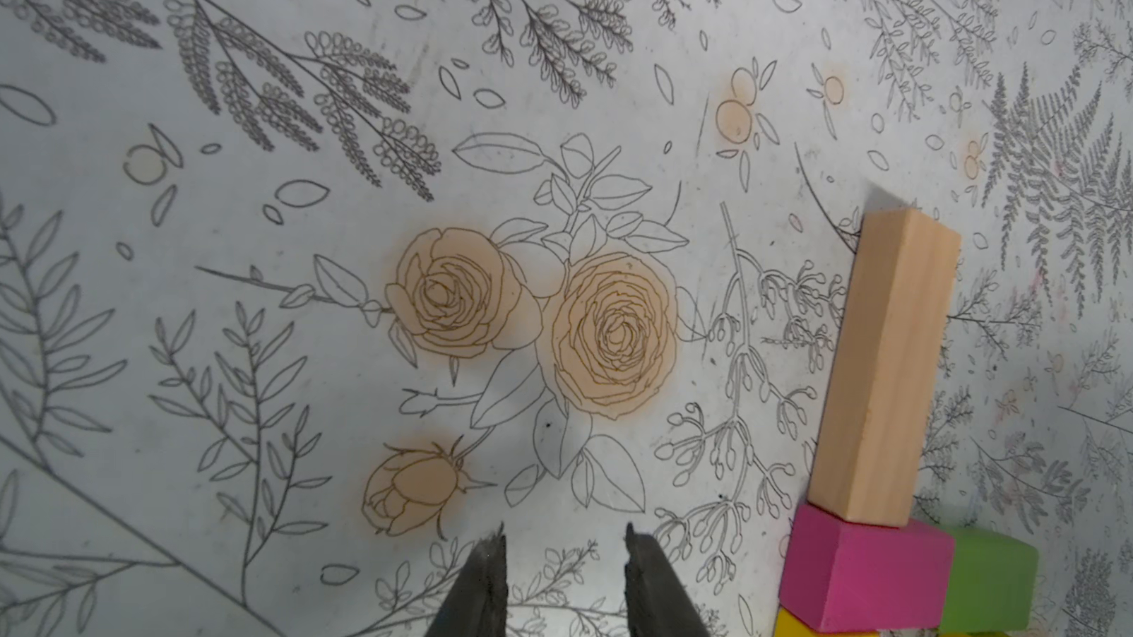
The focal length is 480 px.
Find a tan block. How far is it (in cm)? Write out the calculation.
Position in the image: (882, 380)
Endpoints: (855, 521), (915, 209)
Span in pixels = sqrt((915 - 855)**2 + (521 - 209)**2) = 318 px
True span ~ 8.7 cm
Depth = focal length * true span / span in pixels = 480 * 8.7 / 318 = 13.1 cm
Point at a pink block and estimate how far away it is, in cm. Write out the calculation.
Position in the image: (868, 577)
Endpoints: (856, 631), (873, 525)
Span in pixels = sqrt((873 - 856)**2 + (631 - 525)**2) = 107 px
True span ~ 2.9 cm
Depth = focal length * true span / span in pixels = 480 * 2.9 / 107 = 13.0 cm
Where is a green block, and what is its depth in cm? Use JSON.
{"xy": [990, 589], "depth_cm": 16.9}
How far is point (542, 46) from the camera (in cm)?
10.7
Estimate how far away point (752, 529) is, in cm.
13.9
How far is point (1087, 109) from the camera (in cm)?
21.1
